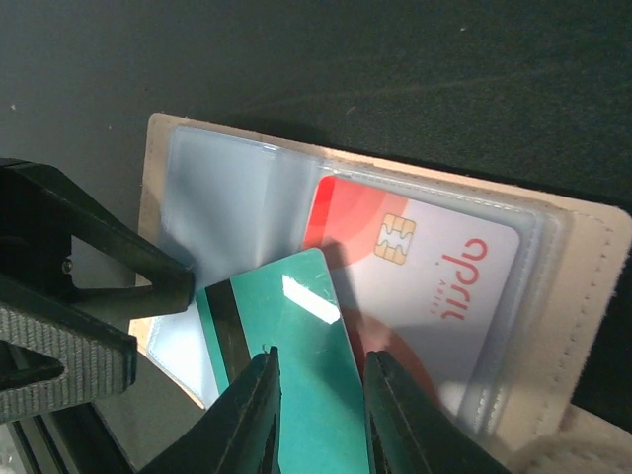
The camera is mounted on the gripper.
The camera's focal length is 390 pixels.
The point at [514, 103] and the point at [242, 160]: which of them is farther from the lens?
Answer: The point at [242, 160] is farther.
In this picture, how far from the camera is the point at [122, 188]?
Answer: Close to 19.0 cm.
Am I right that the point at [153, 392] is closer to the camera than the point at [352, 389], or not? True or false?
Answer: False
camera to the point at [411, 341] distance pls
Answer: Close to 9.4 cm.
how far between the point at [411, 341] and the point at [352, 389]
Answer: Around 2.0 cm, point to point.
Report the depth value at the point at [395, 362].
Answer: 8.3 cm, roughly.
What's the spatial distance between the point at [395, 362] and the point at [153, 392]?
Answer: Close to 13.2 cm.
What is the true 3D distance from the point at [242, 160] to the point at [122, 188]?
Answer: They're about 9.5 cm apart.
